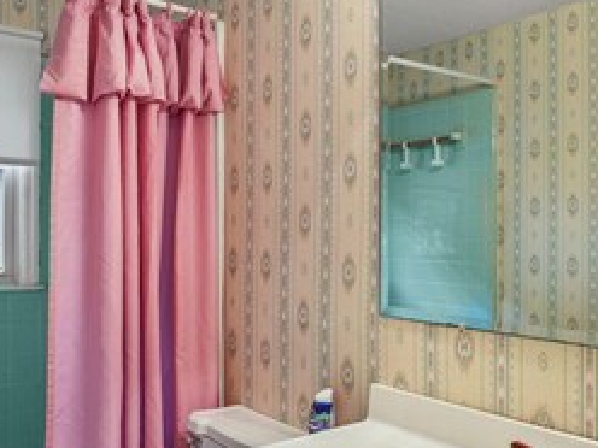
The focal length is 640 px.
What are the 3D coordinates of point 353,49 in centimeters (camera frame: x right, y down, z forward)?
(13, -44, 163)

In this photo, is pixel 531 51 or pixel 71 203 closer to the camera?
pixel 531 51

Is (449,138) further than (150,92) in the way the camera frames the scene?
No

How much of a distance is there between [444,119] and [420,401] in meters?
0.61

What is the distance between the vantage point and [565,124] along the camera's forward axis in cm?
121

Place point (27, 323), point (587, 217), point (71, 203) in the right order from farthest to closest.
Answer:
1. point (27, 323)
2. point (71, 203)
3. point (587, 217)

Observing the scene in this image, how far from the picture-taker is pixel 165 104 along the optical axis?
1882 millimetres

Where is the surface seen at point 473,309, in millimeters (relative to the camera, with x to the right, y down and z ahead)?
(359, 177, 1345)

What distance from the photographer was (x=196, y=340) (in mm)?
1942

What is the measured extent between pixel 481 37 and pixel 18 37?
1847 mm

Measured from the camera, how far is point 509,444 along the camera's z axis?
1226mm

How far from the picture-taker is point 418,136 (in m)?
1.47

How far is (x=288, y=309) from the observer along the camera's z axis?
5.94ft

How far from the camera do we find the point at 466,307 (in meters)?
1.36

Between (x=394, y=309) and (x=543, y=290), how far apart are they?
0.38m

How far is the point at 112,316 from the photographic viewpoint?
5.74 ft

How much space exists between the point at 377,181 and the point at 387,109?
173 mm

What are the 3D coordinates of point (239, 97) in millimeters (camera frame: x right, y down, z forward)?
(-191, -399, 2019)

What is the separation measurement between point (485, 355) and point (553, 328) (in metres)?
0.16

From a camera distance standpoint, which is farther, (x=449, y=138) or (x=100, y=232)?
(x=100, y=232)

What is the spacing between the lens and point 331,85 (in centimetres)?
169

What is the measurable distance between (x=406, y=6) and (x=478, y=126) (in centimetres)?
36

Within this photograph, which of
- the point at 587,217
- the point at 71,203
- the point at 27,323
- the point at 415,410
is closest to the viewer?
the point at 587,217
